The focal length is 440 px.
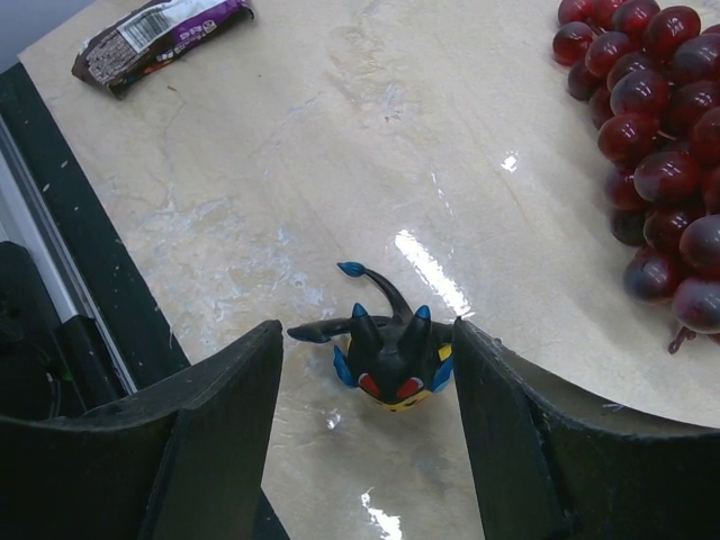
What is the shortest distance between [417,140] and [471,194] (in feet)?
0.148

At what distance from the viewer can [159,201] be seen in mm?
264

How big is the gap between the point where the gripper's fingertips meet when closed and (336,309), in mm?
77

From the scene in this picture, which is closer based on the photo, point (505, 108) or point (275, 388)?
point (275, 388)

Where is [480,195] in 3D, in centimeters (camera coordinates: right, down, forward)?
(5.8, -4.3, 23.1)

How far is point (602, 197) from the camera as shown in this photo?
0.219m

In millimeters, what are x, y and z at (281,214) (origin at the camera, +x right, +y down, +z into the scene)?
(-49, -35, 247)

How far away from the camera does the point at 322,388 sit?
0.705 feet

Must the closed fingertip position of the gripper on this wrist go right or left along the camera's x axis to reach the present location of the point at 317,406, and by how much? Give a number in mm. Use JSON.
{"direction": "left", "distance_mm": 23}

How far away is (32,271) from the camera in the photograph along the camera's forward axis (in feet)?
0.839

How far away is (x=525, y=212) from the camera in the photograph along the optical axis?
22.4cm

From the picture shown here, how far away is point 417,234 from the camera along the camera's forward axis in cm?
23.0

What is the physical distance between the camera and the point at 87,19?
32.9 cm

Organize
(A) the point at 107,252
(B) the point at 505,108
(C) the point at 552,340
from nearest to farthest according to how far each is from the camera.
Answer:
1. (C) the point at 552,340
2. (B) the point at 505,108
3. (A) the point at 107,252

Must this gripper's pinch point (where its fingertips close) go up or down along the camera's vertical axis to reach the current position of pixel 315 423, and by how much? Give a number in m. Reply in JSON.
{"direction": "down", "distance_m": 0.052}

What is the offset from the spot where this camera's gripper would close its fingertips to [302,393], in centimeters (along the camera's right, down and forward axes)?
(-3.1, 3.9, 6.6)

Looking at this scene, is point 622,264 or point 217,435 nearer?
point 217,435

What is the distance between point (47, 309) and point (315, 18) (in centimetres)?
24.1

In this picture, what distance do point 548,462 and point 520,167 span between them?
0.631ft

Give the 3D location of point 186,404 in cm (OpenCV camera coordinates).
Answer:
(-3.3, 2.3, 7.8)

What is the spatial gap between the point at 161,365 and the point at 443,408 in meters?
0.149

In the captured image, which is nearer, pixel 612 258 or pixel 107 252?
pixel 612 258

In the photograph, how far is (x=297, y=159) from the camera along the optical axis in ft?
0.842

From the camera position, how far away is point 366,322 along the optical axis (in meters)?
0.158

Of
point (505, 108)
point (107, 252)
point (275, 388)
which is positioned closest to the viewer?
point (275, 388)

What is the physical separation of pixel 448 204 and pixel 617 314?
96 mm

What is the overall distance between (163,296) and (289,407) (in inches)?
3.82
